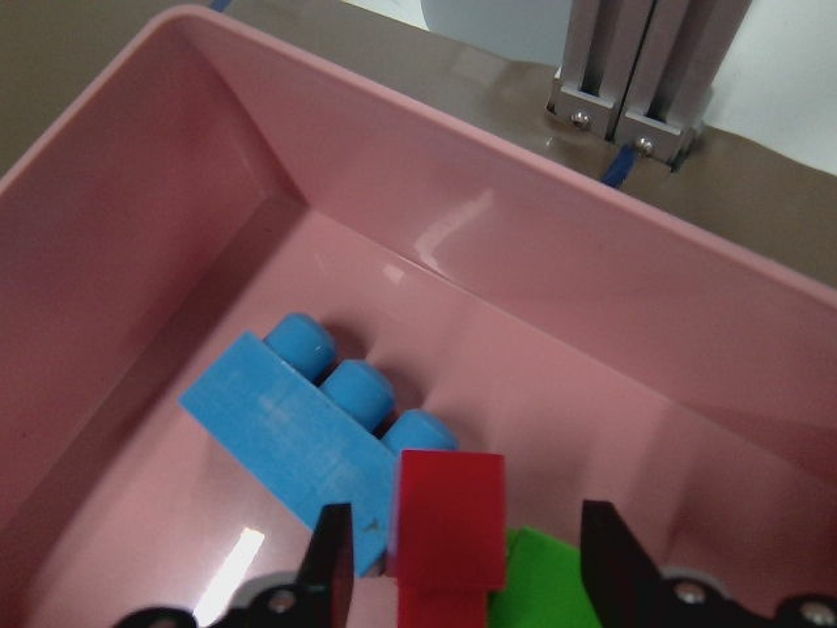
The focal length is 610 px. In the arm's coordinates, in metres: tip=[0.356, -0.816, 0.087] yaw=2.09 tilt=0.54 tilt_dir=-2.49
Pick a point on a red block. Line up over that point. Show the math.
Red block: at (451, 522)
Going straight down, the gripper lands at: (465, 533)
Error right in the picture: about -0.003 m
Error up in the picture: about 0.002 m
Picture right, in the arm's axes = (cos(yaw), sin(yaw)) = (cos(2.09), sin(2.09)) = (-0.496, 0.868)
Picture up, in the arm's axes = (-sin(yaw), cos(yaw)) = (-0.868, -0.496)
Move = error right * picture right + error up * picture up = -0.003 * (-0.496, 0.868) + 0.002 * (-0.868, -0.496) = (0.000, -0.004) m
New position = tip + move = (0.356, -0.816) + (0.000, -0.004) = (0.356, -0.820) m
Distance to move = sqrt(0.000^2 + (-0.004)^2) = 0.004 m
Lined up to begin with (within 0.02 m)? 0.004 < 0.02, so yes
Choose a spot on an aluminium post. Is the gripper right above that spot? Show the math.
Aluminium post: at (634, 64)
Going straight down, the gripper lands at: (465, 533)
Error right in the picture: about 0.076 m
Error up in the picture: about 0.179 m
Picture right, in the arm's axes = (cos(yaw), sin(yaw)) = (cos(2.09), sin(2.09)) = (-0.496, 0.868)
Picture up, in the arm's axes = (-sin(yaw), cos(yaw)) = (-0.868, -0.496)
Move = error right * picture right + error up * picture up = 0.076 * (-0.496, 0.868) + 0.179 * (-0.868, -0.496) = (-0.193, -0.023) m
New position = tip + move = (0.356, -0.816) + (-0.193, -0.023) = (0.163, -0.839) m
Distance to move = sqrt((-0.193)^2 + (-0.023)^2) = 0.194 m
Lined up (within 0.02 m)? 0.194 >= 0.02, so no
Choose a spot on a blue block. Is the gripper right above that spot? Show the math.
Blue block: at (294, 406)
Going straight down, the gripper lands at: (465, 533)
Error right in the picture: about -0.062 m
Error up in the picture: about 0.048 m
Picture right, in the arm's axes = (cos(yaw), sin(yaw)) = (cos(2.09), sin(2.09)) = (-0.496, 0.868)
Picture up, in the arm's axes = (-sin(yaw), cos(yaw)) = (-0.868, -0.496)
Move = error right * picture right + error up * picture up = -0.062 * (-0.496, 0.868) + 0.048 * (-0.868, -0.496) = (-0.011, -0.078) m
New position = tip + move = (0.356, -0.816) + (-0.011, -0.078) = (0.345, -0.894) m
Distance to move = sqrt((-0.011)^2 + (-0.078)^2) = 0.079 m
Lined up (within 0.02 m)? 0.079 >= 0.02, so no
